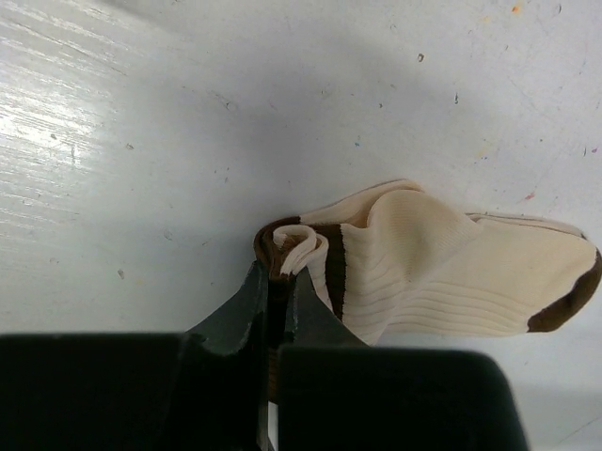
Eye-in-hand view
depth at the surface at [472, 231] (millimeters): 180
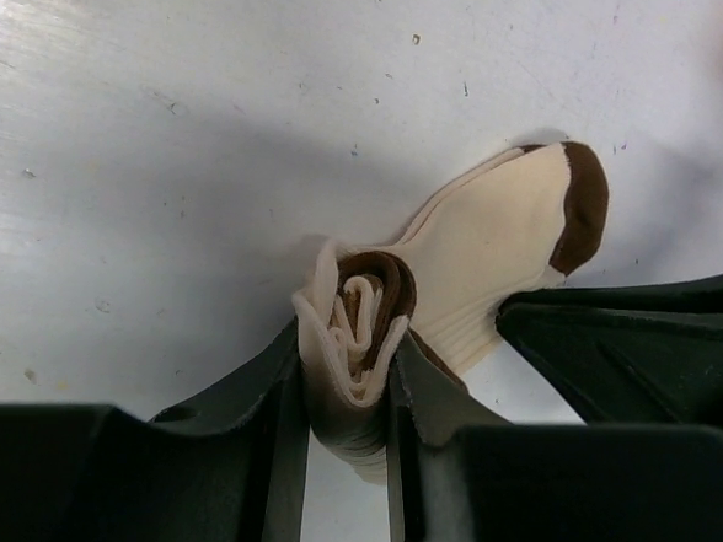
depth at the surface at [154, 345] (millimeters): 137
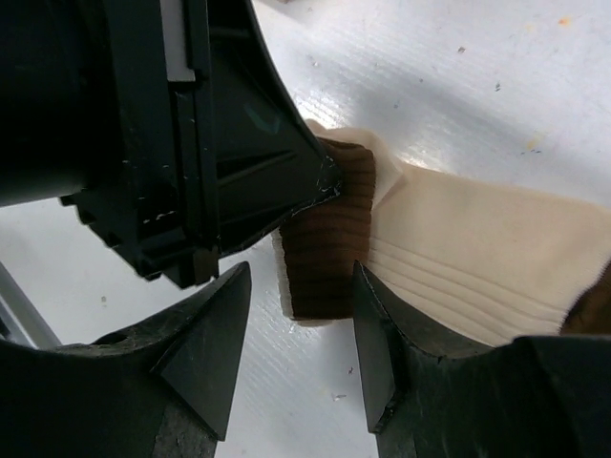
depth at the surface at [163, 77] (millimeters): 74
